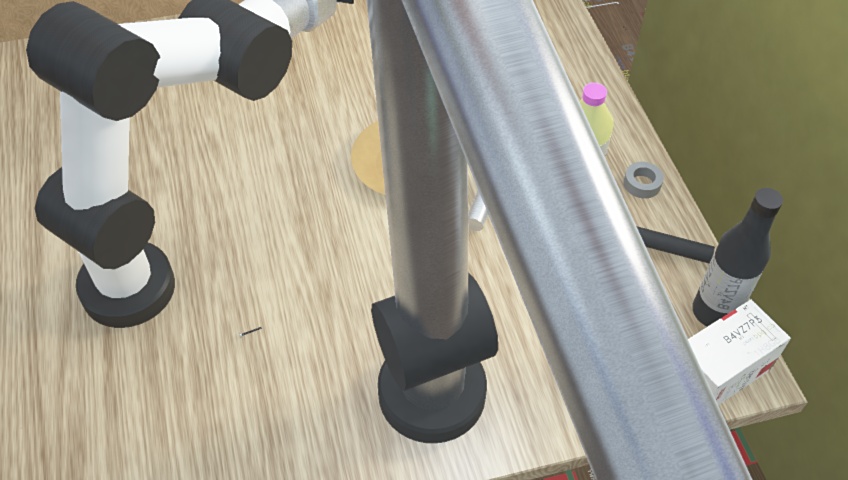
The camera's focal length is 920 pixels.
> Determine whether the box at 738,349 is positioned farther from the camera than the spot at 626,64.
No.
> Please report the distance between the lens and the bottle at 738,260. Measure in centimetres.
108.0 cm.
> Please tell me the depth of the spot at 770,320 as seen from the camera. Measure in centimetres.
111.0 cm.
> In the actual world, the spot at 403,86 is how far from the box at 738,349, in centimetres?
58.5 cm.
